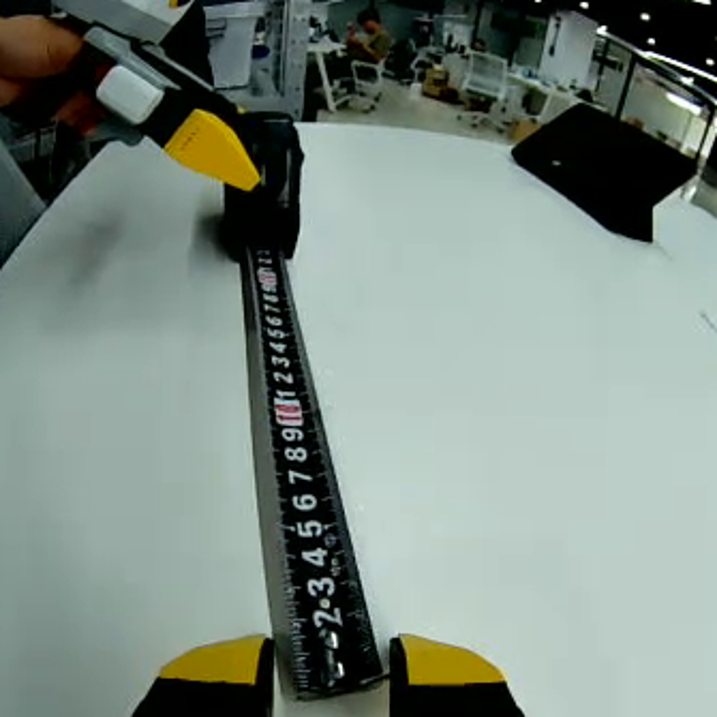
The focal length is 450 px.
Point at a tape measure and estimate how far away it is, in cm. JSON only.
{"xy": [319, 613], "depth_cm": 11.7}
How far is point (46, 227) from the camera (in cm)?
28.7
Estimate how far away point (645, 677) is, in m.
0.120
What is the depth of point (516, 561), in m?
0.151
